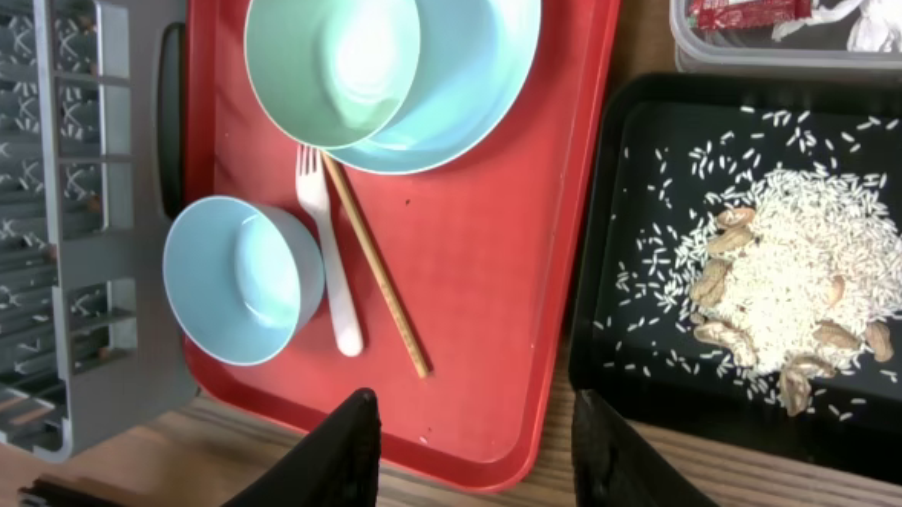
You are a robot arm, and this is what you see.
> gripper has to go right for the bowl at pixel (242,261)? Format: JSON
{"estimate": false}
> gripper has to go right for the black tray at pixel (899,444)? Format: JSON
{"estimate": true}
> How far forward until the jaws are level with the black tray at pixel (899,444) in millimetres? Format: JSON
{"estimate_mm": 126}
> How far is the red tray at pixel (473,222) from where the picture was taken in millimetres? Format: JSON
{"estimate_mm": 327}
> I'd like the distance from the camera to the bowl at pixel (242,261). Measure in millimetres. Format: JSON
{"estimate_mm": 388}
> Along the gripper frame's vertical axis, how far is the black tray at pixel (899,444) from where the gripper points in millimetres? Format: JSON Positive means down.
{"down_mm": 147}
